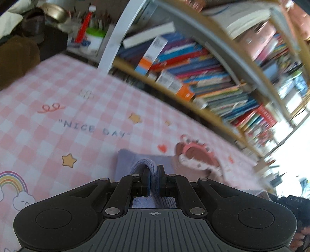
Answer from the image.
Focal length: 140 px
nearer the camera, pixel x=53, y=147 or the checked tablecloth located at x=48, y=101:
pixel x=53, y=147
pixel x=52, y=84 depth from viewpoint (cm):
27.9
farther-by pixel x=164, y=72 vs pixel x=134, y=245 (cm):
44.5
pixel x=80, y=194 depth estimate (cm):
7.2
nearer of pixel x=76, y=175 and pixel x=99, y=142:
pixel x=76, y=175
